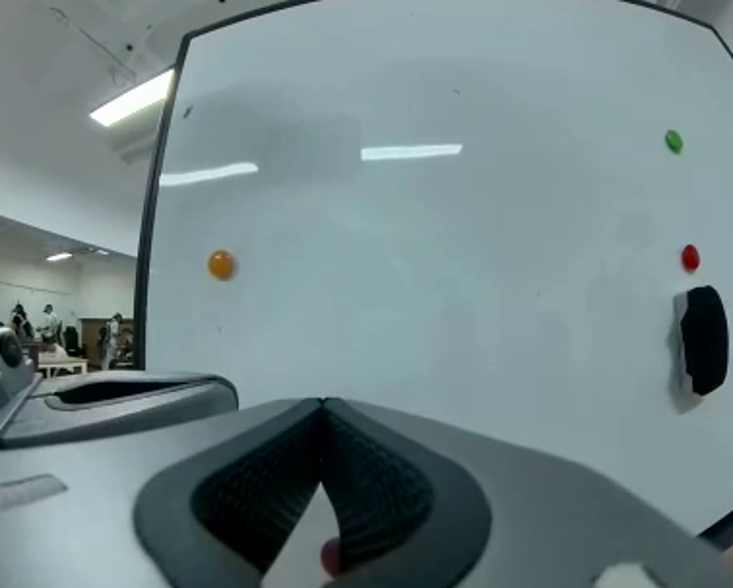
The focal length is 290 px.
Q1. Need depth of the spot at (80, 119) from the camera. Report lengths in centimeters. No need to be exact. Format: JSON
A1. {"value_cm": 199}

Q2. Along the viewing direction, how far away is the spot at (289, 165), in centimeters? No need to be exact. Format: JSON
A2. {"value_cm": 31}

Q3. Report the depth value at the spot at (466, 212). Report lengths in centimeters. No need to be exact. Format: JSON
A3. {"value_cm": 29}

Q4. i need the depth for the spot at (491, 70)
Report lengths in centimeters. No need to be exact. Format: JSON
A4. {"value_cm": 31}

Q5. Between the spot at (72, 206) and the spot at (377, 138), which is further from where the shot was taken? Format: JSON
A5. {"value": "spot at (72, 206)"}

